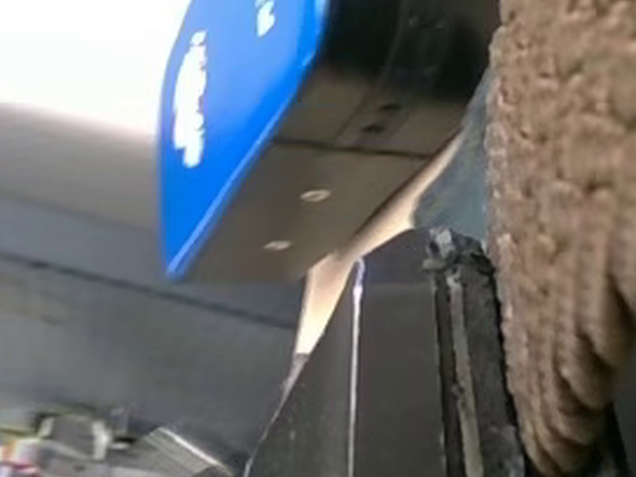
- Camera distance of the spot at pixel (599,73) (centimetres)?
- 5.8 centimetres
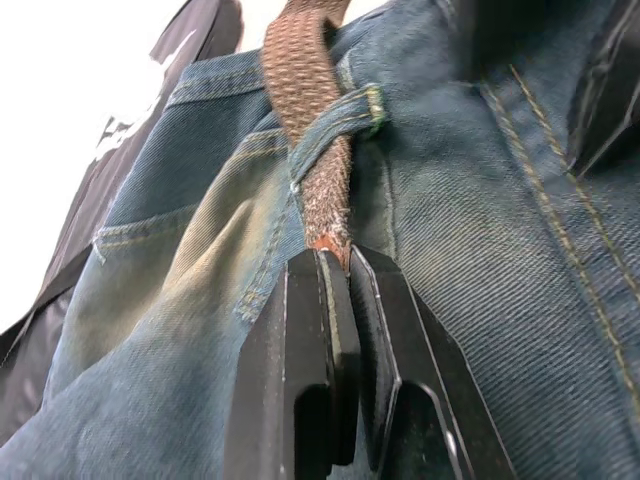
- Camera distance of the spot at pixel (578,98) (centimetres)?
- 9.0 centimetres
